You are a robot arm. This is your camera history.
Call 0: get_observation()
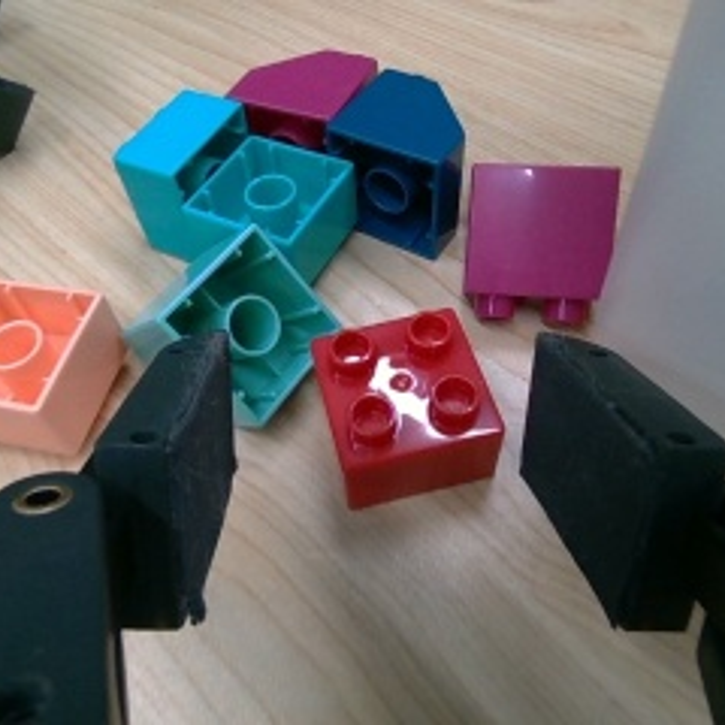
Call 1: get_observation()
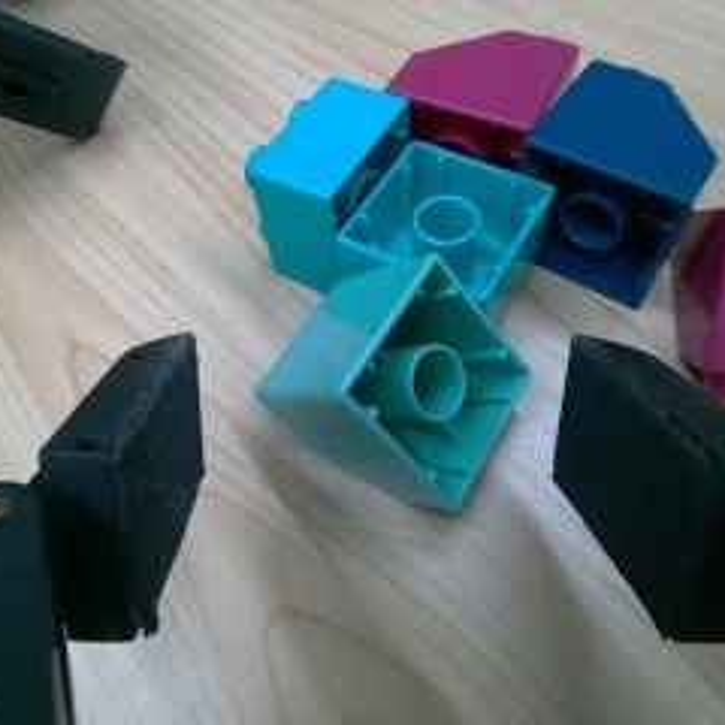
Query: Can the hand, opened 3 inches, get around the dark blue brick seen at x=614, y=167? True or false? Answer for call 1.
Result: true
